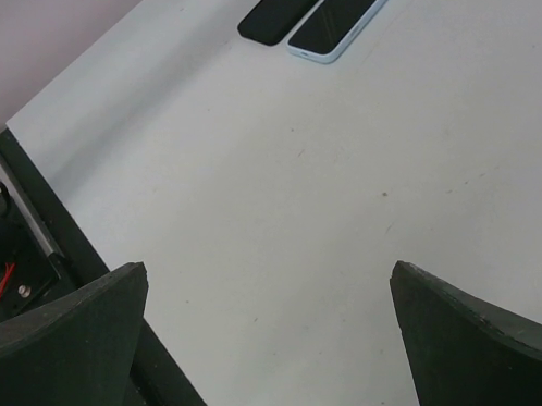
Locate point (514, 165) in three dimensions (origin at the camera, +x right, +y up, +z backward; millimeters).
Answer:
(214, 33, -374)

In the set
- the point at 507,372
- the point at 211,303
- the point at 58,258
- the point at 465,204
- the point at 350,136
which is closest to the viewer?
the point at 507,372

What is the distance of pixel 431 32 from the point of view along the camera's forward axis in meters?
0.483

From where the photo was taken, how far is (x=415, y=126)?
429mm

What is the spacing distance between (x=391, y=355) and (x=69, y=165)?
1.586ft

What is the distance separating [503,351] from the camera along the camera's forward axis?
0.076 m

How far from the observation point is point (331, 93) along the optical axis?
1.603 ft

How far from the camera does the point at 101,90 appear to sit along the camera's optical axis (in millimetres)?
647

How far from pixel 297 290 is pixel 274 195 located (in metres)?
0.108

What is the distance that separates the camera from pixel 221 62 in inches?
22.95

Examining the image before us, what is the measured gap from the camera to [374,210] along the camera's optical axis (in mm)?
398

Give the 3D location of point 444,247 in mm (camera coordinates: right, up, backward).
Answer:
(147, -38, -359)

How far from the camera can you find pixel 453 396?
9.7 centimetres

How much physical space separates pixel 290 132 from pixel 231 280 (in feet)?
0.585

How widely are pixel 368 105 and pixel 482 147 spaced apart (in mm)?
126

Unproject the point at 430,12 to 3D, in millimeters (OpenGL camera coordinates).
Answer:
(185, 220, -499)

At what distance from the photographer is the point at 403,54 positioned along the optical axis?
1.578 feet

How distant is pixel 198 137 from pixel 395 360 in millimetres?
339

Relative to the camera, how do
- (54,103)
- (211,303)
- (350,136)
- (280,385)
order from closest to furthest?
(280,385) → (211,303) → (350,136) → (54,103)

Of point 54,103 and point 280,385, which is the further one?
point 54,103

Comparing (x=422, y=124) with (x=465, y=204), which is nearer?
(x=465, y=204)

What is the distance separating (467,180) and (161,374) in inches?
13.10

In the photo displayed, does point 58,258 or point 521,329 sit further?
point 58,258
